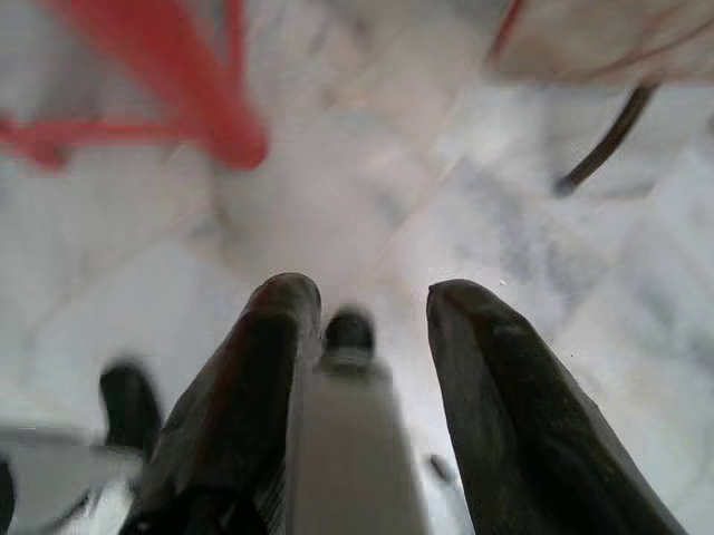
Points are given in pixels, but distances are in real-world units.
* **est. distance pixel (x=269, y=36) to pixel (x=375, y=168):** 24.9 cm.
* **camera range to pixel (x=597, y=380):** 64.7 cm.
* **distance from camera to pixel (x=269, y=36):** 65.4 cm.
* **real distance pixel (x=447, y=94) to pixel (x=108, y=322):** 59.0 cm.
